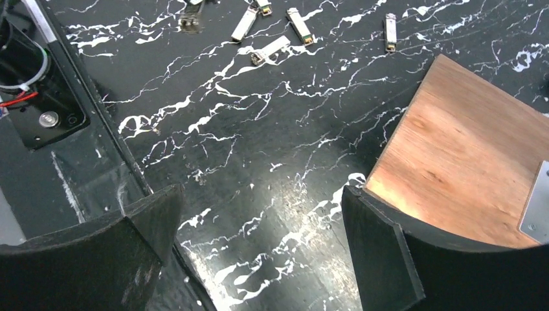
the spot at [365, 74] distance from lens = 372 millimeters
farther target (the spot at [196, 265], the spot at [264, 44]) = the spot at [264, 44]
the spot at [478, 102] depth from viewpoint = 360 millimeters
